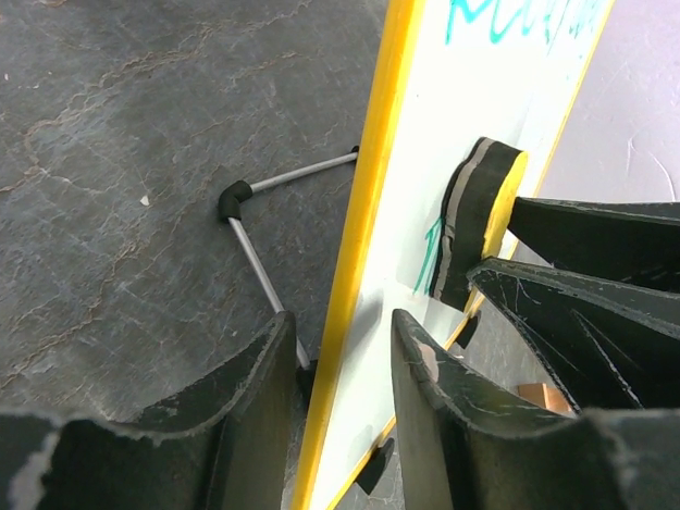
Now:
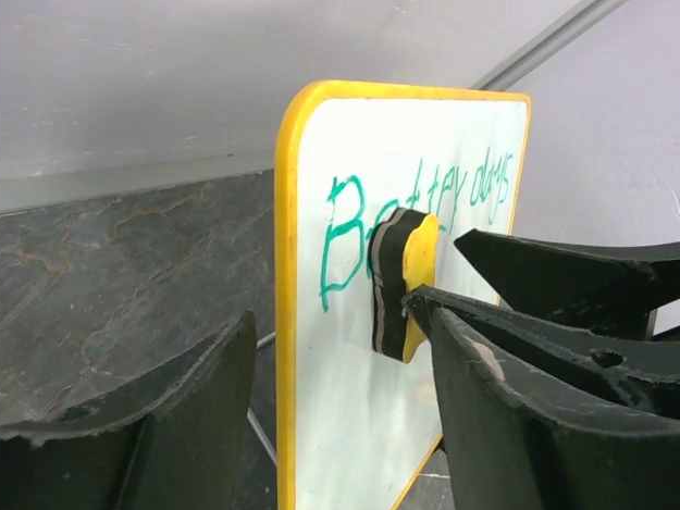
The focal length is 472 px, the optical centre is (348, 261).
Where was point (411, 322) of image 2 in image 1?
moved
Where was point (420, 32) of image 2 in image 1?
out of view
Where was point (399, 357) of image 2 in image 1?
moved
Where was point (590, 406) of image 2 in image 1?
on the gripper
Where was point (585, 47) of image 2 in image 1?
out of view
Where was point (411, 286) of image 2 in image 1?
moved
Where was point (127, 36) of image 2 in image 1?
out of view
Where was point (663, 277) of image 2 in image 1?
moved
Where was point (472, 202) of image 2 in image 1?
[560, 11]
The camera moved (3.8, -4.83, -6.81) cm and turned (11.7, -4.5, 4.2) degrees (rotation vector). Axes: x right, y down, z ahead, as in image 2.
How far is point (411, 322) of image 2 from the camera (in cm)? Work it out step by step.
Same point in image 1: it moved, so can't triangulate
Estimated depth ≈ 22.2 cm
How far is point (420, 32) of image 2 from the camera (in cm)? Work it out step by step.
Same point in image 1: out of view, so can't triangulate
Estimated depth ≈ 41.4 cm
